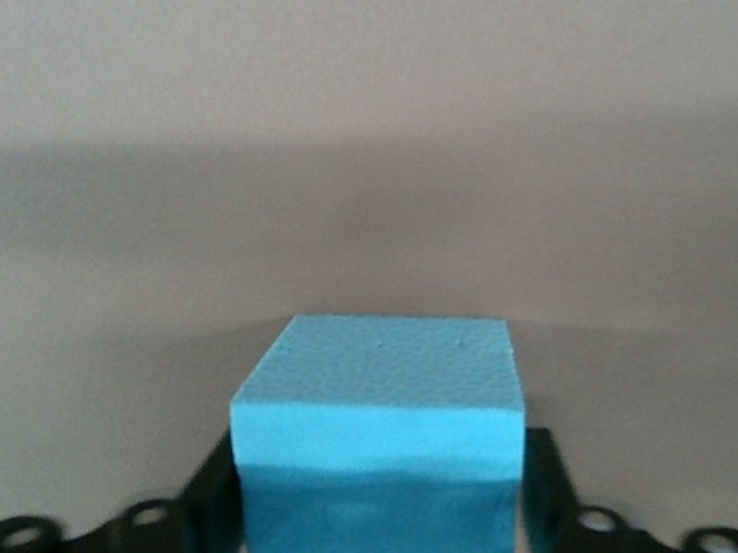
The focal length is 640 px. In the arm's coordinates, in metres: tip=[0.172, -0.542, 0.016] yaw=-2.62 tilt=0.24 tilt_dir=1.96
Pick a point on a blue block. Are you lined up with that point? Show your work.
Blue block: pixel (380, 424)
Where the gripper would land: (390, 474)
Error right in the image ~ 0.003 m
Error up in the image ~ 0.041 m
Image right, in the arm's axes = (cos(yaw), sin(yaw)) = (cos(-2.62), sin(-2.62)) = (-0.867, -0.498)
Image up, in the arm's axes = (-sin(yaw), cos(yaw)) = (0.498, -0.867)
Move = error right * image right + error up * image up = 0.003 * (-0.867, -0.498) + 0.041 * (0.498, -0.867) = (0.018, -0.037) m
Goal = tip + move = (0.172, -0.542) + (0.018, -0.037) = (0.190, -0.579) m
Length of the move = sqrt(0.018**2 + (-0.037)**2) = 0.041 m
Lined up (within 0.02 m)? 0.041 >= 0.02, so no
